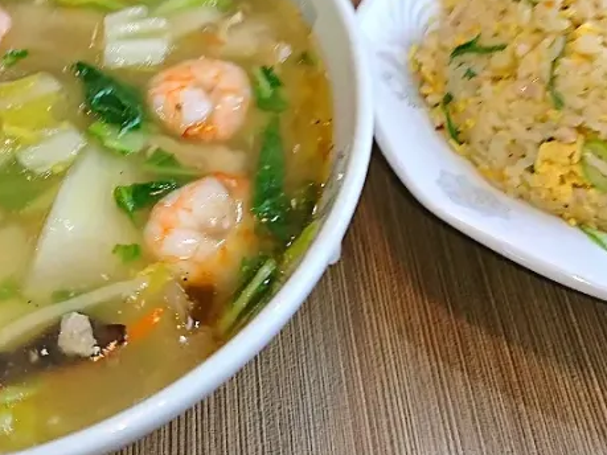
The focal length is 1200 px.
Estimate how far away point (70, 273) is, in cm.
35.6
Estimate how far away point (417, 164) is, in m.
0.390
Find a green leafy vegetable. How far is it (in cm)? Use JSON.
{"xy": [273, 185], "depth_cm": 37.2}
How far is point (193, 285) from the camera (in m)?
0.354
